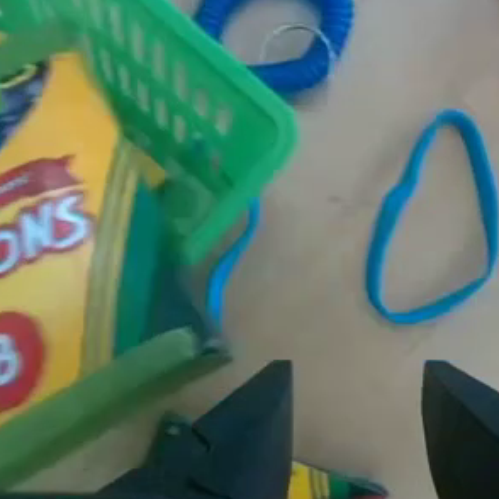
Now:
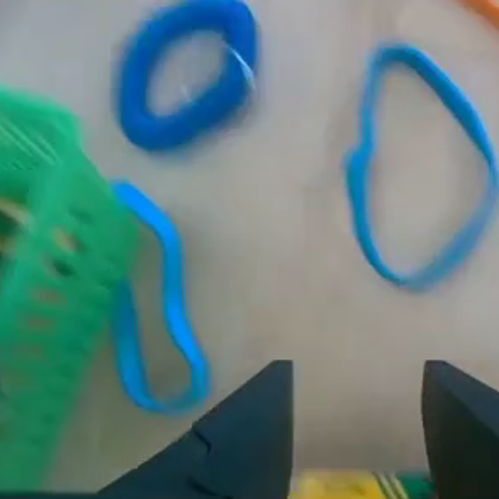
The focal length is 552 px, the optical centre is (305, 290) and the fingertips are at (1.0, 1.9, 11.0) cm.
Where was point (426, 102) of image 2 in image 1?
[461, 174]
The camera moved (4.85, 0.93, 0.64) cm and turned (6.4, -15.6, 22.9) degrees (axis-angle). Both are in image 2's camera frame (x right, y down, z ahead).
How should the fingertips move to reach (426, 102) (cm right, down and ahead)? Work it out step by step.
In image 1: (461, 174)
Lens distortion: small
With the camera's turn undone = (461, 174) rotated by (-6.4, 15.6, -22.9) degrees = (577, 140)
Disparity in x = 577 - 426 = 151 px
Pixels from centre = 577 - 305 = 272 px
Depth = (focal length * move right - pixels from centre * move ahead) / disparity = (552 * 4.85 - 272 * 0.64) / 151 = (2677.2 - 174.08) / 151 = 2503.12 / 151 = 16.6 cm
Right of the camera = (x - centre x) * depth / focal length = (426 - 305) * 16.6 / 552 = 3.6 cm
Down from the camera = (y - centre y) * depth / focal length = (102 - 290) * 16.6 / 552 = -5.7 cm
Offset = (right, down, depth) - fingertips = (3.6, -5.7, 16.6) - (1.0, 1.9, 11.0) = (2.6, -7.6, 5.6) cm
Would the fingertips close on that exact spot? no
